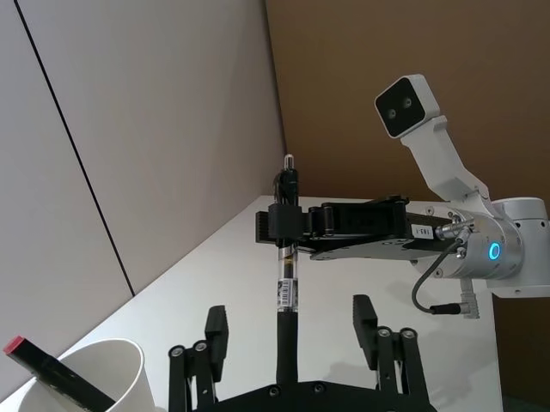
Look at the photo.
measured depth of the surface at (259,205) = 33.7 inches
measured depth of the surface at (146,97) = 22.1 inches
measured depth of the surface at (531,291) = 11.9 inches
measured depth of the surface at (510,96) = 26.1 inches
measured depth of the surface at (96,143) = 19.3 inches
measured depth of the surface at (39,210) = 16.8 inches
